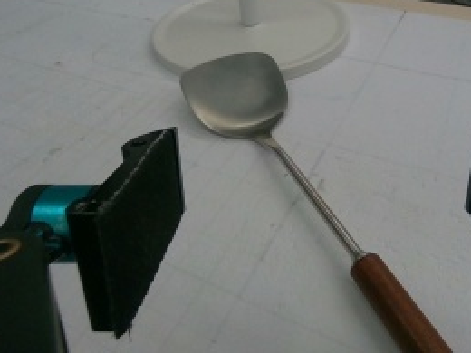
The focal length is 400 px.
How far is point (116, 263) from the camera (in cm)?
6.7
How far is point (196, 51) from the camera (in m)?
0.379
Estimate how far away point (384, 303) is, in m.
0.181
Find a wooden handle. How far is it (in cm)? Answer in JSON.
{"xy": [413, 332], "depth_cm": 16.9}
